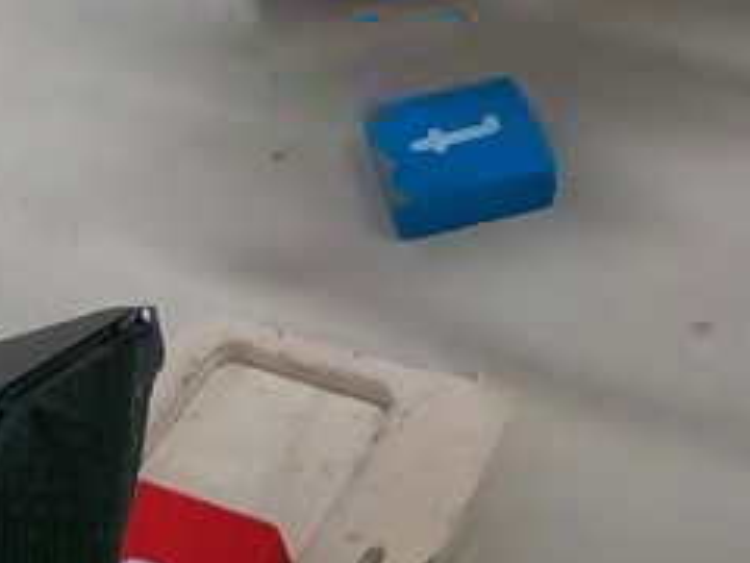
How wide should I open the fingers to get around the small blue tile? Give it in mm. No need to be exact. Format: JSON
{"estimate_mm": 30}
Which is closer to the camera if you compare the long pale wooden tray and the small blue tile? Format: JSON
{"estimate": "long pale wooden tray"}
